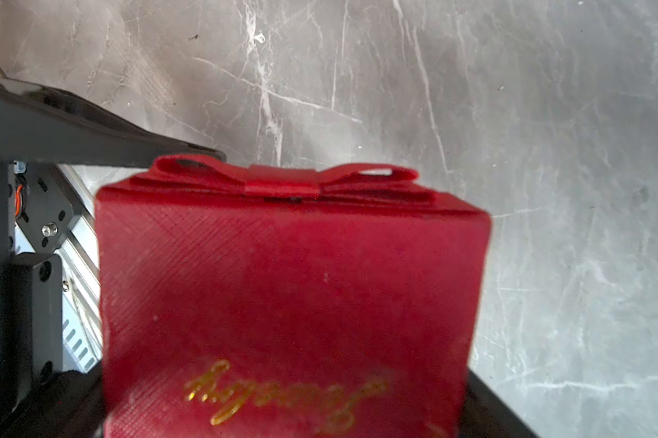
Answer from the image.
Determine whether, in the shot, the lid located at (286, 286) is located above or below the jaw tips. above
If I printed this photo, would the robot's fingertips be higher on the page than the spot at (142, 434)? yes
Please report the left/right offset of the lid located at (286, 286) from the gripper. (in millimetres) 1 to the right
